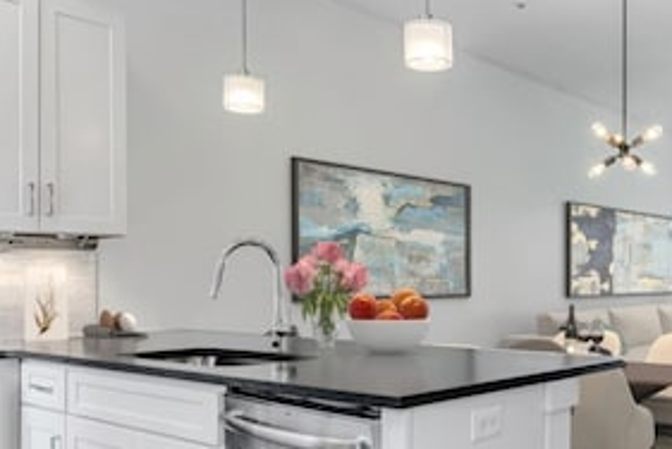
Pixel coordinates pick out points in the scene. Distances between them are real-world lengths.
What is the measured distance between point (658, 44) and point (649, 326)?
10.4 ft

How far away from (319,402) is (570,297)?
5703 millimetres

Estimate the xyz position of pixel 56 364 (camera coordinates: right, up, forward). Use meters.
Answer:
(-0.95, -0.50, 2.99)

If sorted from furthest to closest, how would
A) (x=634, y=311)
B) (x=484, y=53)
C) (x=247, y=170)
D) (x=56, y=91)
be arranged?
(x=634, y=311), (x=484, y=53), (x=247, y=170), (x=56, y=91)

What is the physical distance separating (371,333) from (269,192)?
2.06m

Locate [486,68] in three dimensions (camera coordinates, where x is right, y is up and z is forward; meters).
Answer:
(1.24, 1.28, 6.42)

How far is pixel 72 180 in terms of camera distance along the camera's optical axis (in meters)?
3.61

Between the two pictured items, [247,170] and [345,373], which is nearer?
[345,373]

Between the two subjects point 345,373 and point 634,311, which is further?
point 634,311

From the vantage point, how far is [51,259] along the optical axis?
385cm

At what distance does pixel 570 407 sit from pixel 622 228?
20.5 ft

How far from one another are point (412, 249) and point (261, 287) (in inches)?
51.9

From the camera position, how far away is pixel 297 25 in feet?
16.2

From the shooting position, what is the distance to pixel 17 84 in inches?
136

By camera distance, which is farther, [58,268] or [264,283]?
[264,283]

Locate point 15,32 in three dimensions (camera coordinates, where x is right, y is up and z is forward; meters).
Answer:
(-1.22, 0.74, 3.46)

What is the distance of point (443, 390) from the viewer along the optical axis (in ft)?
5.89

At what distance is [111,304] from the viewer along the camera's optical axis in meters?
4.02

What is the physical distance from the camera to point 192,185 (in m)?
4.40

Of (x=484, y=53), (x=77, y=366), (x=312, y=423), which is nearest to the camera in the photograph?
(x=312, y=423)

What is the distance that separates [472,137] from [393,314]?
361 cm

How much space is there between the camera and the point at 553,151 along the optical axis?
7120 millimetres

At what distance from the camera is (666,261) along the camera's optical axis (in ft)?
28.7
